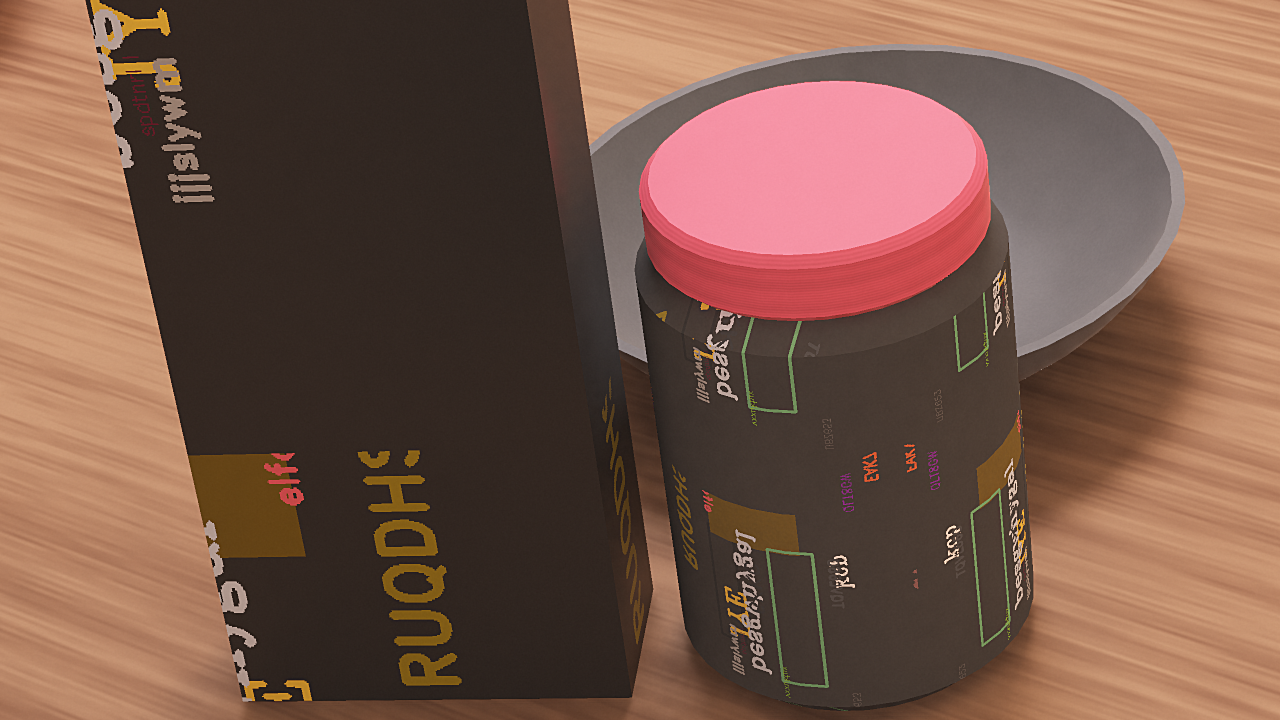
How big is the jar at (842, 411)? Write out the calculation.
True size: about 12.7 cm
Opposite edges: (797, 84), (884, 707)
Size in the image = sqrt((884 - 797)^2 + (707 - 84)^2) = 629 px
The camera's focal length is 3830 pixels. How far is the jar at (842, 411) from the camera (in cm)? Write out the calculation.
Depth = focal length * true size / size in the image = 3830 * 12.7 / 629 = 77.3 cm
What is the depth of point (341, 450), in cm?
76.5
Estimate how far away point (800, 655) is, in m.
0.768
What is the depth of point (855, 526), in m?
0.748
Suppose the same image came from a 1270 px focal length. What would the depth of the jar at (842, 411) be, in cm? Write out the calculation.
Depth = focal length * true size / size in the image = 1270 * 12.7 / 629 = 25.6 cm
